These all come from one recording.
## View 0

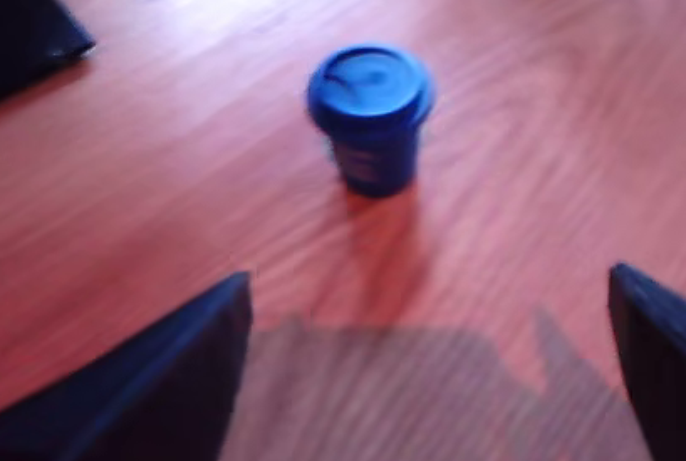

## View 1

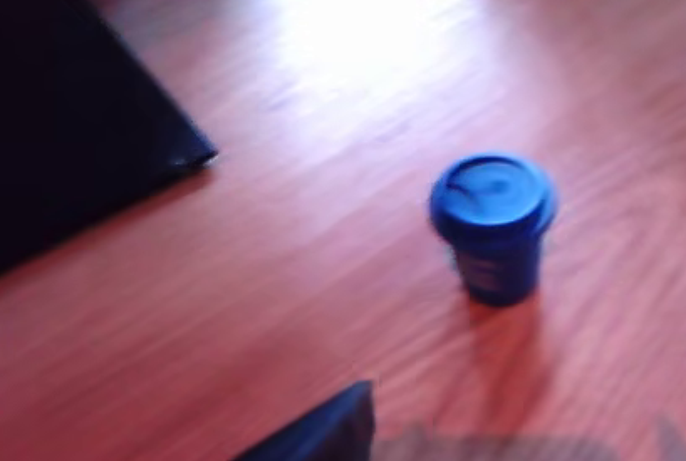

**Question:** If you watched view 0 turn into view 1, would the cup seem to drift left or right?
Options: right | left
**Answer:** right

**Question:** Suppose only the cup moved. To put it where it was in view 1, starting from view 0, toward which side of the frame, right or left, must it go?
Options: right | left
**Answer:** right

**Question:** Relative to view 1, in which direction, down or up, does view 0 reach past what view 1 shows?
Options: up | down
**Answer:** down

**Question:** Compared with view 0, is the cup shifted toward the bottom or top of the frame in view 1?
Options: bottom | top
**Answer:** bottom

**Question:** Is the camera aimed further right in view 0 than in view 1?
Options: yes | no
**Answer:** yes

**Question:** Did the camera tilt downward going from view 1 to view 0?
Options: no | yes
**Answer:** yes

